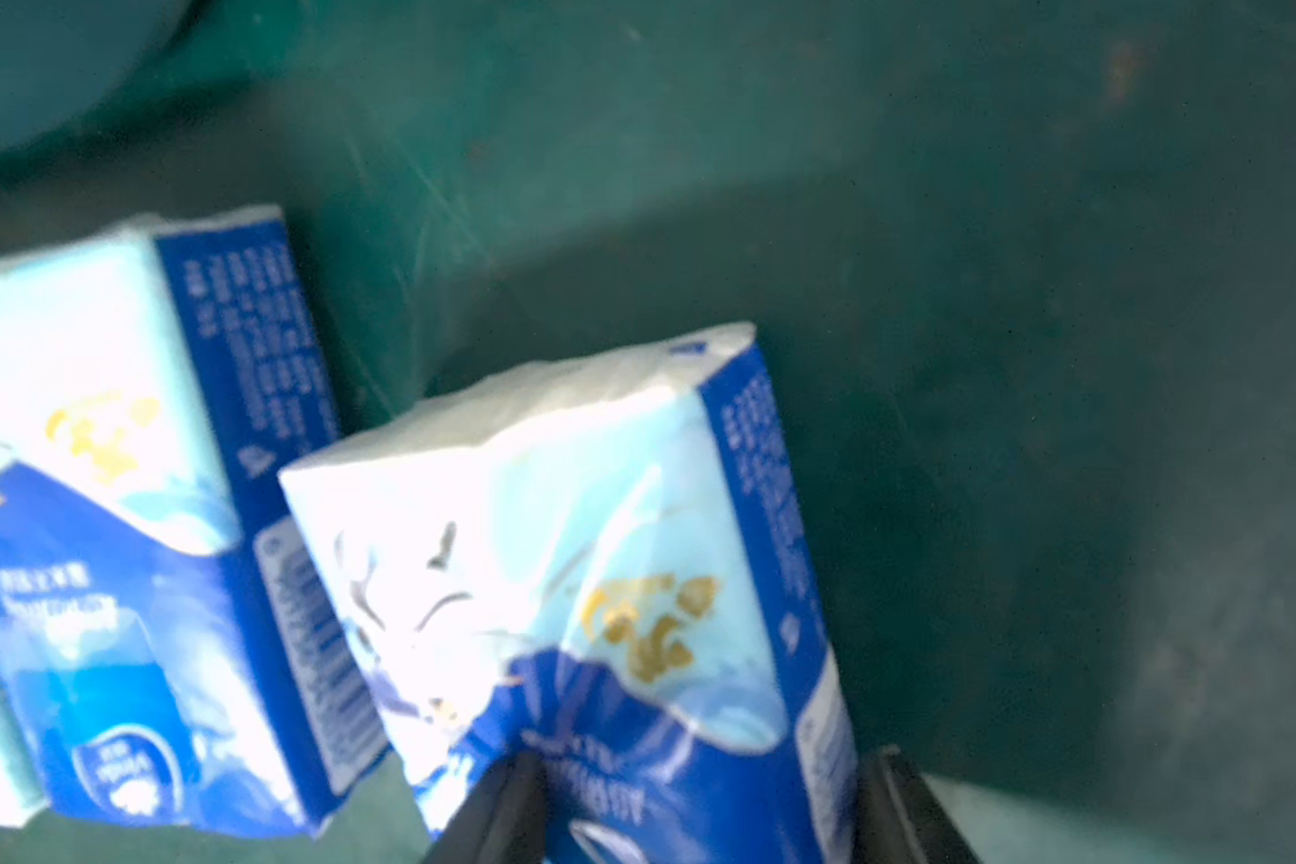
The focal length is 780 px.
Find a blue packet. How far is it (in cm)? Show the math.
Location: (105, 386)
Edges: (60, 247), (226, 833)
Apparent size = √((226 − 60)² + (833 − 247)²) = 609 px
Actual size ≈ 7.0 cm
Depth = focal length × actual size / apparent size = 780 × 7.0 / 609 = 9.0 cm
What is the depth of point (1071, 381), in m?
0.084
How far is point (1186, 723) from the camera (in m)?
0.089
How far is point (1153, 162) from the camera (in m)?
0.077
